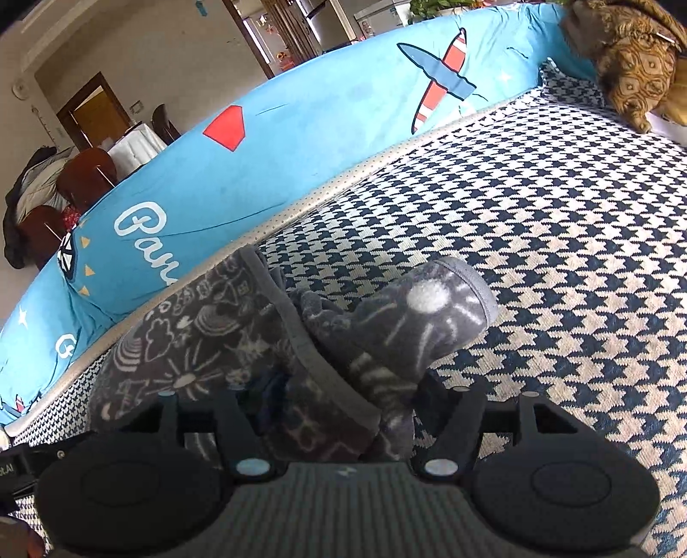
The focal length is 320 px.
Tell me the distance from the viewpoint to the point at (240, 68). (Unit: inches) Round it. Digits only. 115
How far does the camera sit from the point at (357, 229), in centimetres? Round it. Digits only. 31
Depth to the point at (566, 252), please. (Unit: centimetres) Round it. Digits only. 19
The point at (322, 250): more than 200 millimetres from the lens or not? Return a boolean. true
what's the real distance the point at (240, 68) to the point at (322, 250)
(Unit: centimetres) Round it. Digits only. 395
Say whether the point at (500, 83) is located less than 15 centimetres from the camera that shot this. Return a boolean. false
